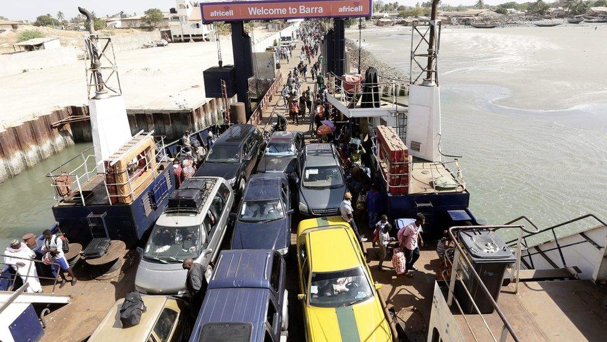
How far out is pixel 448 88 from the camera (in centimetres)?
3772

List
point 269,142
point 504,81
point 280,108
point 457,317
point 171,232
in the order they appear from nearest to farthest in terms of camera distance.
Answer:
1. point 457,317
2. point 171,232
3. point 269,142
4. point 280,108
5. point 504,81

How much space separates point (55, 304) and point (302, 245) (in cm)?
587

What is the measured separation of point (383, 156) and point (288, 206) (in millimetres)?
3326

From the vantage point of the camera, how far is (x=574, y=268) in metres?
6.29

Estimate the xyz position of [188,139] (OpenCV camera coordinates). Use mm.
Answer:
(-4816, -1298, 14938)

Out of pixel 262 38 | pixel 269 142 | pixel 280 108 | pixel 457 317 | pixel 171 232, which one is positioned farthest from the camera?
pixel 262 38

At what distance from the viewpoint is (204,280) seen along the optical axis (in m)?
7.12

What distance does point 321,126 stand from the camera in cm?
1672

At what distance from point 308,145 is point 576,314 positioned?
9617mm

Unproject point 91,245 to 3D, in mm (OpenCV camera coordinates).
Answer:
(-5410, 1907, 9141)

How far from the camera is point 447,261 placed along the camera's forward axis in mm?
7418

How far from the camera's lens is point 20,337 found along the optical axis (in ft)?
22.2

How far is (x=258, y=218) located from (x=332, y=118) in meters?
10.9

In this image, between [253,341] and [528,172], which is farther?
[528,172]

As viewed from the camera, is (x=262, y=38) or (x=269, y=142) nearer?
(x=269, y=142)

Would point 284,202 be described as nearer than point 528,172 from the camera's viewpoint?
Yes

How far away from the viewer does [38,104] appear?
2895 centimetres

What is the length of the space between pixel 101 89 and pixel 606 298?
1257 centimetres

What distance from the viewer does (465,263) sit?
521 centimetres

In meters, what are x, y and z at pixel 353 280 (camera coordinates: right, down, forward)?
(0.92, 2.00, 6.57)

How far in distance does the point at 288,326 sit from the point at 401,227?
3.58 metres

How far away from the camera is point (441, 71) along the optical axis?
4791cm
